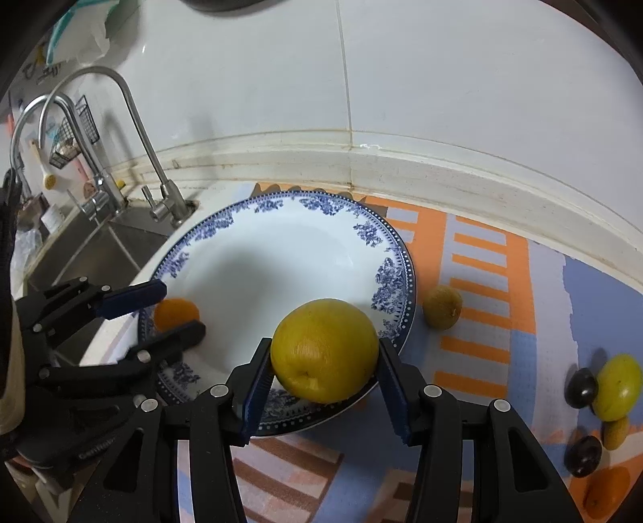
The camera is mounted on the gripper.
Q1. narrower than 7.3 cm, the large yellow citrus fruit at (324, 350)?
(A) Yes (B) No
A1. A

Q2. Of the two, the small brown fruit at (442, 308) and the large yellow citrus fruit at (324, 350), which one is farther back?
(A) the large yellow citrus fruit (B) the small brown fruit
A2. B

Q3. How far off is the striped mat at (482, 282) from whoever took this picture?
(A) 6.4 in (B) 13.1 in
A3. A

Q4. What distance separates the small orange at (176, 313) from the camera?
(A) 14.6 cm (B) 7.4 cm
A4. A

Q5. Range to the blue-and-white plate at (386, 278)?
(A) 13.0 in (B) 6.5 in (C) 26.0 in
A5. B

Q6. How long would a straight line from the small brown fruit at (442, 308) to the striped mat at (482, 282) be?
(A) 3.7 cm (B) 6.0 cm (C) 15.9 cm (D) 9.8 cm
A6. B

